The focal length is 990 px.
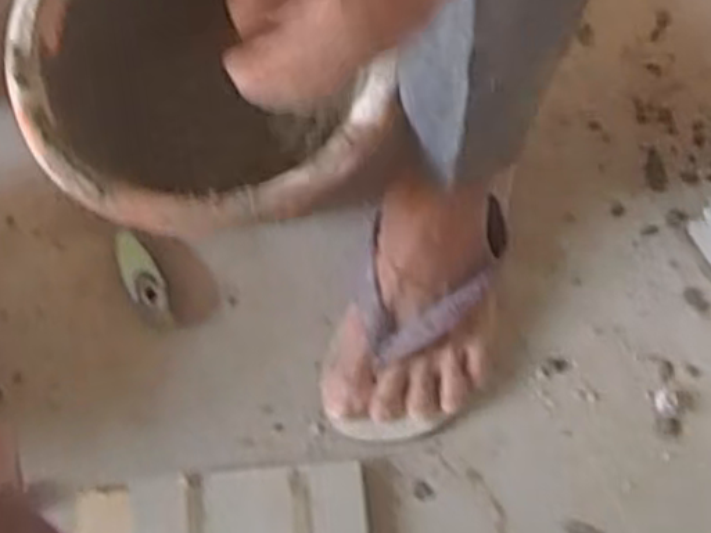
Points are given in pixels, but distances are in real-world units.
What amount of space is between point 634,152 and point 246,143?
0.293 m

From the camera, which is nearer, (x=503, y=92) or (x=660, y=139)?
(x=503, y=92)

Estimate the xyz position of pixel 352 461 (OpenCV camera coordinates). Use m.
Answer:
(-0.003, 0.130, 0.684)

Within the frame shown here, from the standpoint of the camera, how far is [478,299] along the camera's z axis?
0.687m

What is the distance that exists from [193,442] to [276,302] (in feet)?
0.379

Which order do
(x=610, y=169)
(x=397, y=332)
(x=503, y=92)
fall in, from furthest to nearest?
(x=610, y=169) → (x=397, y=332) → (x=503, y=92)

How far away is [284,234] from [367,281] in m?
0.087

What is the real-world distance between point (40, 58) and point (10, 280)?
0.607ft

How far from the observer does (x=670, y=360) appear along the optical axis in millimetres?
711

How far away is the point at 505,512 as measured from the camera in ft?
2.245

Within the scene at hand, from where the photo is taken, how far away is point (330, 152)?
58.8cm

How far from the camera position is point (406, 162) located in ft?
2.168

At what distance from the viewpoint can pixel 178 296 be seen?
709 millimetres

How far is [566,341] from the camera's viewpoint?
2.335 ft

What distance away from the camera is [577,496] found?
0.687 metres

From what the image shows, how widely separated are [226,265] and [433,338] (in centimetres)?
16.3

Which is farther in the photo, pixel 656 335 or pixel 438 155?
pixel 656 335

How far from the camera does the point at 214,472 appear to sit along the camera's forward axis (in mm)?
676

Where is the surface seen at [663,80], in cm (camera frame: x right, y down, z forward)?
(23.9, -14.6, 77.3)

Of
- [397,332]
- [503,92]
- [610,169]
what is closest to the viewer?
[503,92]

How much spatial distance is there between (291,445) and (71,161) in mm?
249

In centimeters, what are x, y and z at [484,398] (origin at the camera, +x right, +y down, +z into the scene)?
(8.8, 8.9, 70.4)

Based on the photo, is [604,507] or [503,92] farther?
[604,507]
